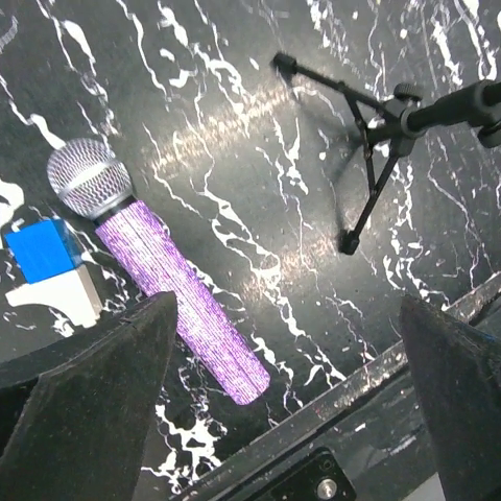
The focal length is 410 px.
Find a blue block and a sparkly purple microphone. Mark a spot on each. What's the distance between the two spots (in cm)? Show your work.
Blue block: at (46, 253), depth ≈ 28.4 cm
Sparkly purple microphone: at (88, 177), depth ≈ 27.7 cm
Difference in the image plane ≈ 6.1 cm
Depth difference = 28.4 - 27.7 = 0.7 cm
Distance = sqrt(difference in the image plane^2 + depth difference^2) = sqrt(6.1^2 + 0.7^2) = 6.1 cm
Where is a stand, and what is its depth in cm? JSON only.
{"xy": [478, 104], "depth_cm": 21.1}
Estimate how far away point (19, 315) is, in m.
0.315
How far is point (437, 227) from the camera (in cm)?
40.3
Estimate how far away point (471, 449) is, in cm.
9.3
